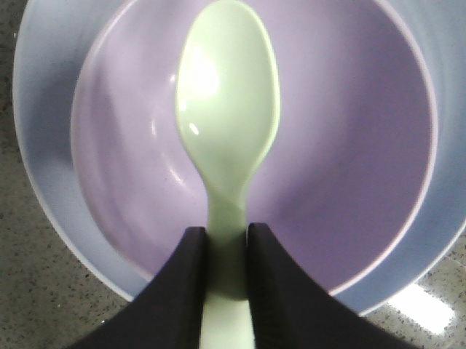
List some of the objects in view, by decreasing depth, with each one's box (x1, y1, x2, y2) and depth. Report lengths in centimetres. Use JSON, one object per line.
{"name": "purple bowl", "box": [71, 0, 437, 294], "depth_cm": 16.7}
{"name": "light blue bowl", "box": [13, 0, 466, 312], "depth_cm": 16.0}

